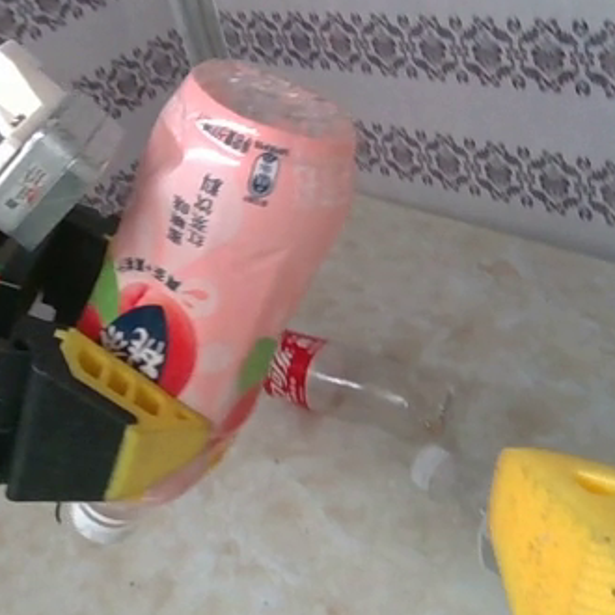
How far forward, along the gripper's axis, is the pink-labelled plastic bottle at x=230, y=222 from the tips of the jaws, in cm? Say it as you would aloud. Thirteen centimetres
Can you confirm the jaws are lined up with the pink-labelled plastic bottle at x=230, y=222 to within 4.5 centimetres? Yes
